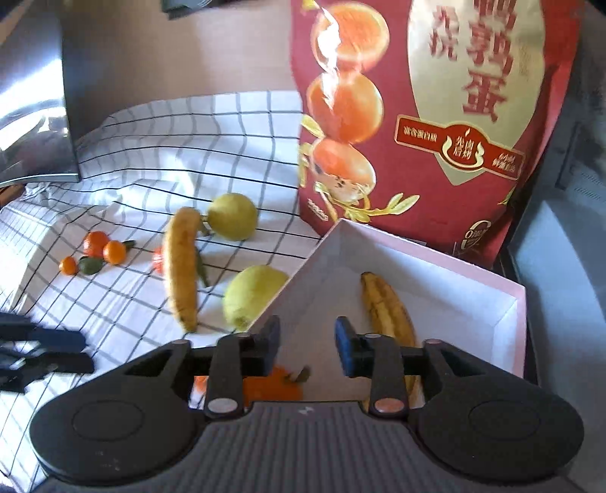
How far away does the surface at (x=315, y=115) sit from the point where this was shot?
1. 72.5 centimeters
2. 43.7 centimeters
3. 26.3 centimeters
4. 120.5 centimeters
3.

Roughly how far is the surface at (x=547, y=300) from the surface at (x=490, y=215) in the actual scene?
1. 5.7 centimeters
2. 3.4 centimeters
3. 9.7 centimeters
3.

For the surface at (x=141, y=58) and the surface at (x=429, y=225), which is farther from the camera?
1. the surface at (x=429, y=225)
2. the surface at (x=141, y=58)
2.

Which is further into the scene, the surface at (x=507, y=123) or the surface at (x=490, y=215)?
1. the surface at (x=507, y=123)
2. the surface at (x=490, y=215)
2.

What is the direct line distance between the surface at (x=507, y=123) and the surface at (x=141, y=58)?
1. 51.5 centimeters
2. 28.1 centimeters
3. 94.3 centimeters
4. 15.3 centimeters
1.

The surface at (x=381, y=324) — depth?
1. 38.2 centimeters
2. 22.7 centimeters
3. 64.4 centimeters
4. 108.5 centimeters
2.

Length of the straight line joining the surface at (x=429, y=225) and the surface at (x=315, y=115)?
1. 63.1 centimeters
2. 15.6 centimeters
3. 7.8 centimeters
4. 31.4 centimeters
2.

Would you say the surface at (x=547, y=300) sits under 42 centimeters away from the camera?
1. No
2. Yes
2.

